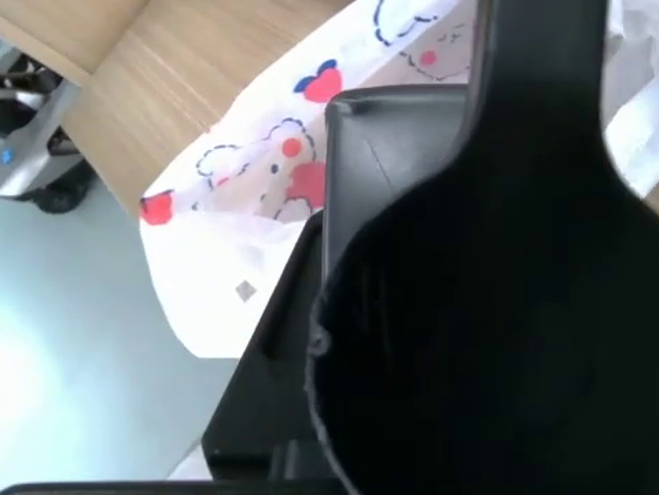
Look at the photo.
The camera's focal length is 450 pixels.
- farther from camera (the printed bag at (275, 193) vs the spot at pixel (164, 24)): The spot at pixel (164, 24)
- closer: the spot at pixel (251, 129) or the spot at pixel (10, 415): The spot at pixel (251, 129)
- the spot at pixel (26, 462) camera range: 1.437 metres
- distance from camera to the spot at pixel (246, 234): 0.316 metres
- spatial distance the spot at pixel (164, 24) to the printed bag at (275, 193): 0.288 metres
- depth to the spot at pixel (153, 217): 0.289 metres
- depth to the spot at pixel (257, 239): 0.317 metres
